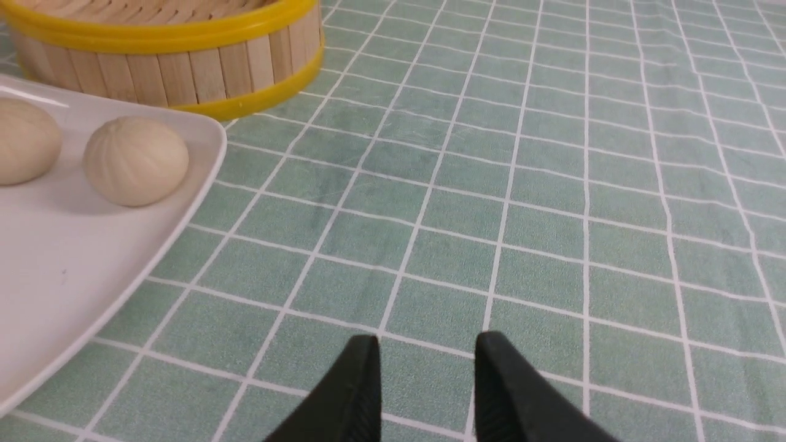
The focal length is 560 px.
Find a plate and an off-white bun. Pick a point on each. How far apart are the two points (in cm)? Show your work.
Plate: at (83, 246), depth ≈ 28.4 cm
Off-white bun: at (135, 161), depth ≈ 28.8 cm
Gap across the image ≈ 5.0 cm
Depth gap = 28.8 - 28.4 = 0.4 cm
Distance = √(gap across the image² + depth gap²) = √(5.0² + 0.4²) = 5.0 cm
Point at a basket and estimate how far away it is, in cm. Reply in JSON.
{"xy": [211, 57], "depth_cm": 35.5}
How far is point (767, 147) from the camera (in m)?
0.417
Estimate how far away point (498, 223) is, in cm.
33.2
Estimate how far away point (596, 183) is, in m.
0.369
